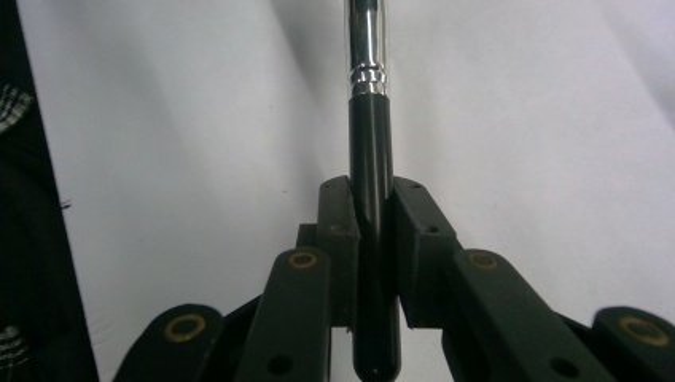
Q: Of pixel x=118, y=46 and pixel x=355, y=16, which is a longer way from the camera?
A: pixel x=118, y=46
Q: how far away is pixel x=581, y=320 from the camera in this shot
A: approx. 14.5 centimetres
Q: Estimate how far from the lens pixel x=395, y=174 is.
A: approx. 15.2 centimetres
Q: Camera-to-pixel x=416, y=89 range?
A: approx. 16.2 centimetres
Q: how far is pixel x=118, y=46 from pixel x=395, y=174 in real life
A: approx. 13.6 centimetres
